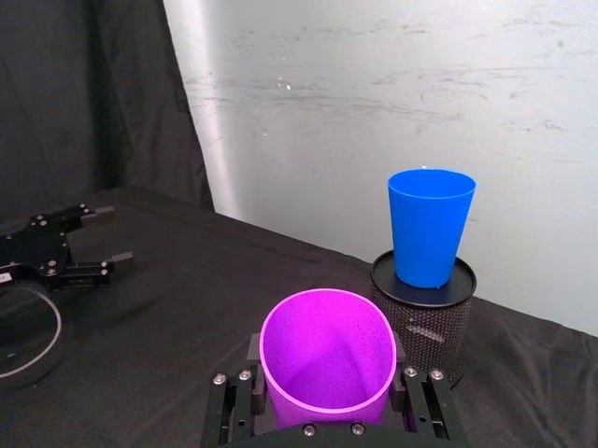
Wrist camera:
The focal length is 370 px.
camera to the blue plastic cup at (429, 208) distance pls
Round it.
Roughly 25 cm from the viewpoint.

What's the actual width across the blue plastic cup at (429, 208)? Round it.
I'd estimate 5 cm.

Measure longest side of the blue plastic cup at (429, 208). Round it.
About 10 cm, I think.

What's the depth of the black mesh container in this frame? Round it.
The camera is 28 cm from the black mesh container.

